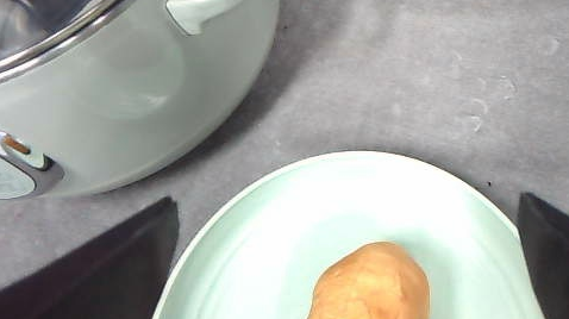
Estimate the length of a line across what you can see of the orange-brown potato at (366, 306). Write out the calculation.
True size ≈ 5.4 cm
Endpoints: (311, 306), (429, 306)
Size in pixels = 429 - 311 = 118 px
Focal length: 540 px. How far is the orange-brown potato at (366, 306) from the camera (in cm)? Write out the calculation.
Depth = focal length · true size / size in pixels = 540 · 5.4 / 118 = 24.7 cm
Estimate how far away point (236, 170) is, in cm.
33.5
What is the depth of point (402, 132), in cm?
33.0
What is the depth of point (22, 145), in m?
0.257
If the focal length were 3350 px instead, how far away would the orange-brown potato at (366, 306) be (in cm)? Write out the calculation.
Depth = focal length · true size / size in pixels = 3350 · 5.4 / 118 = 153.3 cm
